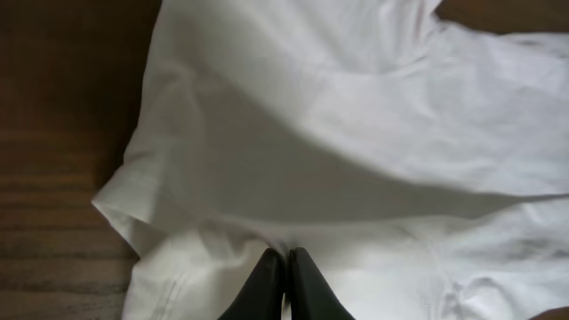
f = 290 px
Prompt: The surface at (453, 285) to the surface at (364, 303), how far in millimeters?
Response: 93 millimetres

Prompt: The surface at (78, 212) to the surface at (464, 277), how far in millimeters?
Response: 305 millimetres

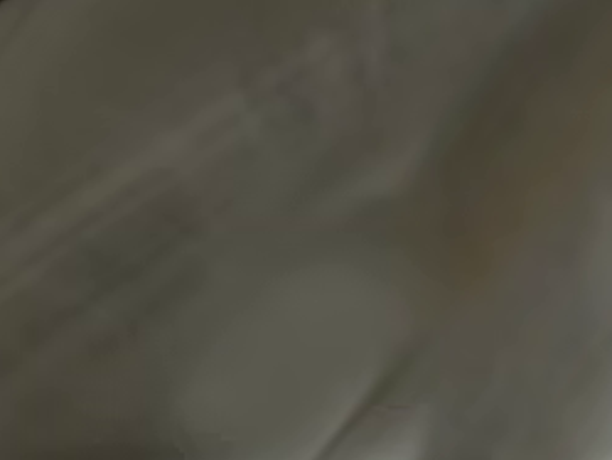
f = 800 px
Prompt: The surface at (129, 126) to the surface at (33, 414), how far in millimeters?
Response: 34 millimetres

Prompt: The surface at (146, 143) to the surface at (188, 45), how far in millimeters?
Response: 11 millimetres

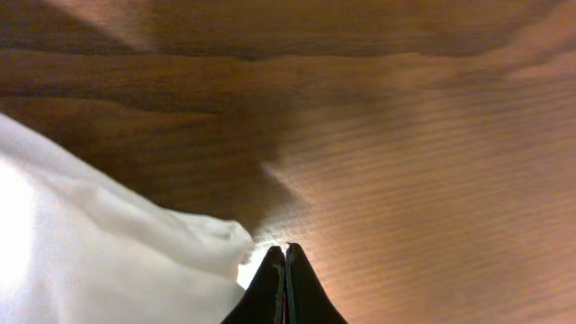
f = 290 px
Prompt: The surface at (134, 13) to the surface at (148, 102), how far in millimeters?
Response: 30 millimetres

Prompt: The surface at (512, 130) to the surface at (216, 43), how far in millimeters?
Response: 153 millimetres

